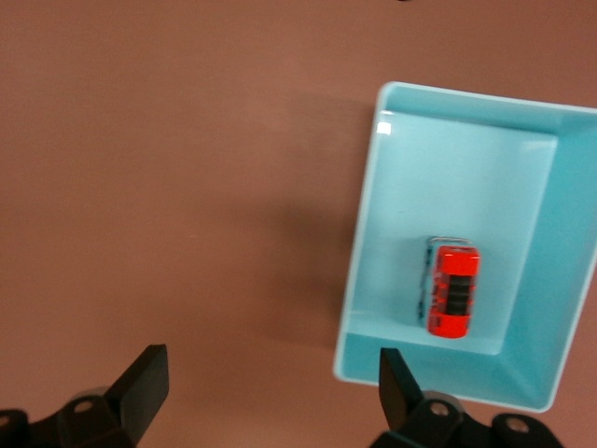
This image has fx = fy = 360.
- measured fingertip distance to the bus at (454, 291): 31.9 centimetres.
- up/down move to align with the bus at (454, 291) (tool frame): Down: 4.7 centimetres.
